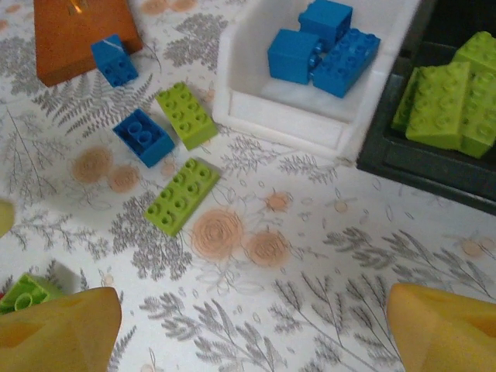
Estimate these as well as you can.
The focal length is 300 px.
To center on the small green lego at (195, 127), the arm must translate left.
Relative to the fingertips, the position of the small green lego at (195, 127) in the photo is higher.
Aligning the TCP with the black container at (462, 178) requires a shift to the right.
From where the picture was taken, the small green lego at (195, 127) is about 26 cm away.
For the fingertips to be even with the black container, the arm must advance 10 cm.
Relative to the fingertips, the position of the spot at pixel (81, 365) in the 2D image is lower.
